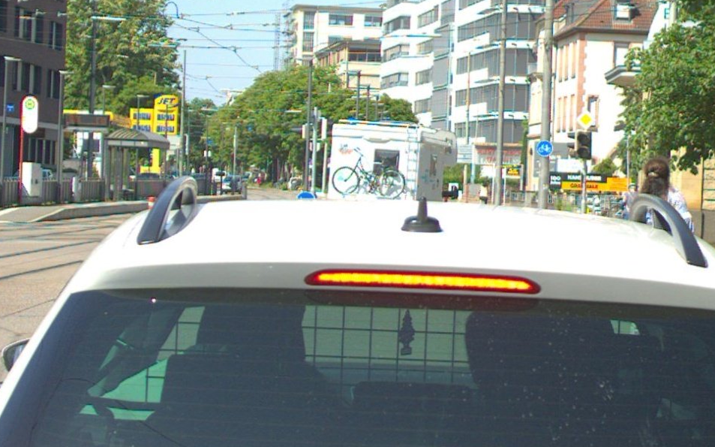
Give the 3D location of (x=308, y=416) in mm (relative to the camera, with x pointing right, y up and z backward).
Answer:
(-73, -285, -3831)

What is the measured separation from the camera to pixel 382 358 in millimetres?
4027

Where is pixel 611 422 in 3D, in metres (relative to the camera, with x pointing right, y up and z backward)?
(0.37, -0.29, -3.73)

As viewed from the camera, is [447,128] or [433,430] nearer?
[433,430]

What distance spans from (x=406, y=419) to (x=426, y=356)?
0.74ft

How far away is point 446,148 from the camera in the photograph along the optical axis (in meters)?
64.0

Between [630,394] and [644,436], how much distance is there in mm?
66

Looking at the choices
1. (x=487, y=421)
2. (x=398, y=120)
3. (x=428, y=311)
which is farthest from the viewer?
(x=398, y=120)

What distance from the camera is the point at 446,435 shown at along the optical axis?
3875 mm

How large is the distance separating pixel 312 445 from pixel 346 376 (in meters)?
0.25

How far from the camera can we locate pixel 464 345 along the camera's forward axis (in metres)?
3.88

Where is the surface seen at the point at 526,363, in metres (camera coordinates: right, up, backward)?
(0.26, -0.21, -3.92)

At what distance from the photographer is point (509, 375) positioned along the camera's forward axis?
12.6 feet

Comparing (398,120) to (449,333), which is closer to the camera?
(449,333)

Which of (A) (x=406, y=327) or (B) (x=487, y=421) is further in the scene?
(A) (x=406, y=327)

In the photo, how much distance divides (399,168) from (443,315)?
59272mm

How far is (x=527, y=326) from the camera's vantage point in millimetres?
3920

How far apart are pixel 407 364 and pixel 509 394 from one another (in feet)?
0.54

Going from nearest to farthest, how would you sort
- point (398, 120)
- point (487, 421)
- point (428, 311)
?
point (487, 421) → point (428, 311) → point (398, 120)

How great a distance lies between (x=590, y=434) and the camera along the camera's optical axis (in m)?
3.82

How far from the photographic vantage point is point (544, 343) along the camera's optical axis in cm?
385

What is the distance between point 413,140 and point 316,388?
5920 centimetres

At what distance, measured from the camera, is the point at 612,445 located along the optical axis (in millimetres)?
3775
